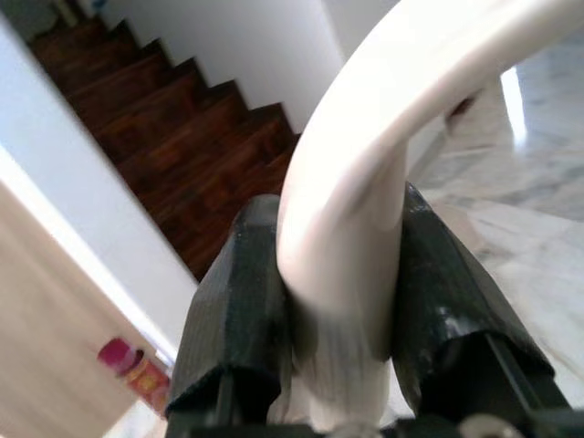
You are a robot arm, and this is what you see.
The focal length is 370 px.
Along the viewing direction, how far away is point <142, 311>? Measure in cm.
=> About 83.6 cm.
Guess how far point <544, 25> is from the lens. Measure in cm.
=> Roughly 6.6 cm from the viewpoint.
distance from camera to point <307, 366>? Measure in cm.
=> It's about 7.2 cm away.
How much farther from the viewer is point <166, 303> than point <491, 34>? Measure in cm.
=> About 80.0 cm further away.
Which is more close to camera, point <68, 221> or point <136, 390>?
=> That's point <68, 221>.
